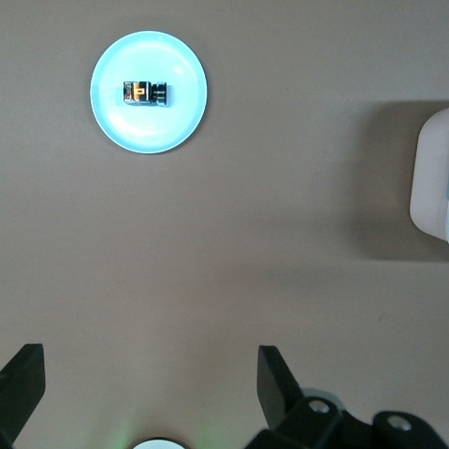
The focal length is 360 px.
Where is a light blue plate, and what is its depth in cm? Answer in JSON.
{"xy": [153, 56], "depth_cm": 56.9}
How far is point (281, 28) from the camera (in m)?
0.56
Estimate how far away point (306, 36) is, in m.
0.56
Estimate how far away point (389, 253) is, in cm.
60.7
